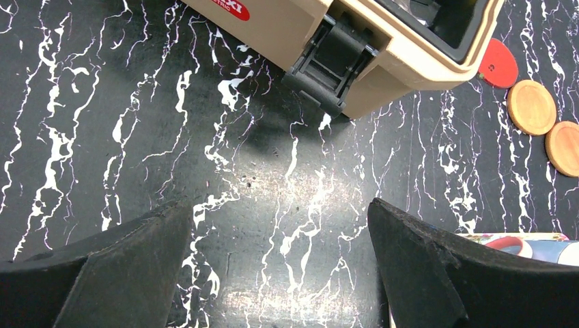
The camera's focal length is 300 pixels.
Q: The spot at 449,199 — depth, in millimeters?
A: 403 millimeters.
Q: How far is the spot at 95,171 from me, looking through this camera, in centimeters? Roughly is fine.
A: Close to 31 centimeters.
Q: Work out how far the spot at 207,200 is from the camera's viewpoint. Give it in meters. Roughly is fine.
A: It's 0.33 meters away.
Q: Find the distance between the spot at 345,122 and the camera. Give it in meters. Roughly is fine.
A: 0.38 meters, roughly.
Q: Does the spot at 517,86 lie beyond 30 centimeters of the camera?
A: yep
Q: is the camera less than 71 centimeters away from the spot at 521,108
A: yep
